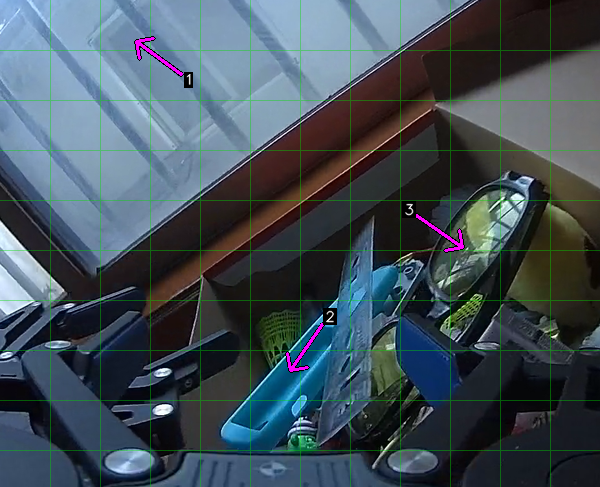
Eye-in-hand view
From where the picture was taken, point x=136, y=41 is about 23.1 inches away.
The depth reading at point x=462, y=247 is 7.3 inches.
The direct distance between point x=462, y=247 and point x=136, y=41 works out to 22.2 inches.
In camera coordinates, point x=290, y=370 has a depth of 10.3 inches.
